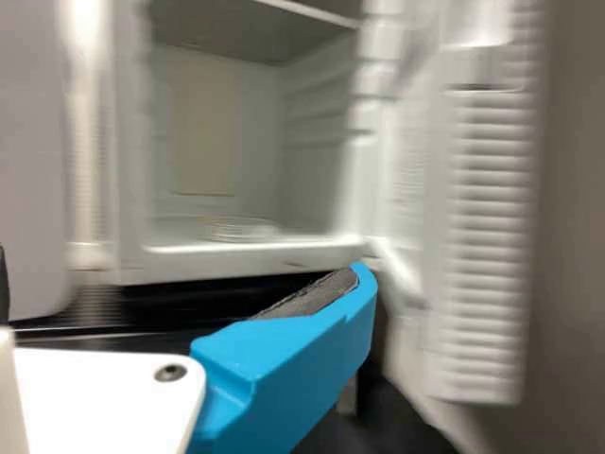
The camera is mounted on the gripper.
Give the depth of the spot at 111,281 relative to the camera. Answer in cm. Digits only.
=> 44.3
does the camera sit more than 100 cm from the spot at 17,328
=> No.
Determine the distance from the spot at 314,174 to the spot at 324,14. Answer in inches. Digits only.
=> 9.2
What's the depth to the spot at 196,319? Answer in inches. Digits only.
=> 18.7
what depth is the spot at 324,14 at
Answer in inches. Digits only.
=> 21.1
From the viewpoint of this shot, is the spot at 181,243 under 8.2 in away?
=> No.
